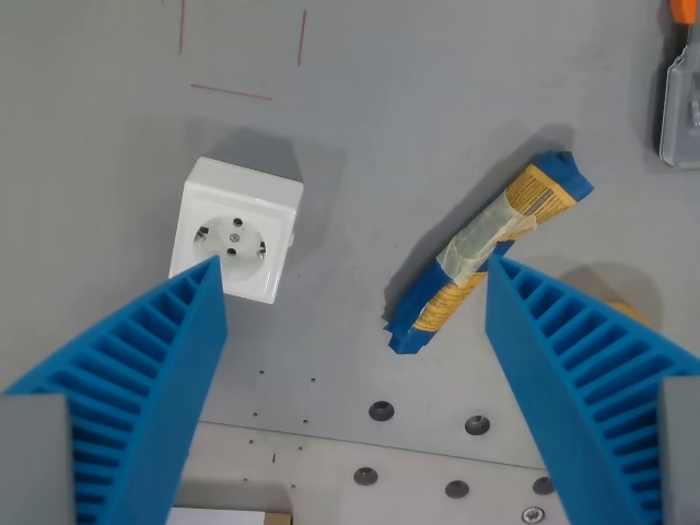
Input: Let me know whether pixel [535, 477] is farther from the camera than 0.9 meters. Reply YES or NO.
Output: NO
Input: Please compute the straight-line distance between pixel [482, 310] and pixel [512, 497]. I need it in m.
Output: 0.17 meters
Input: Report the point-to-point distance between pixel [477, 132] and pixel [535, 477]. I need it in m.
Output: 0.27 meters
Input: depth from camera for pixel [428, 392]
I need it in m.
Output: 0.46 meters
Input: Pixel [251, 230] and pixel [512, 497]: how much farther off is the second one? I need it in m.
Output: 0.14 meters
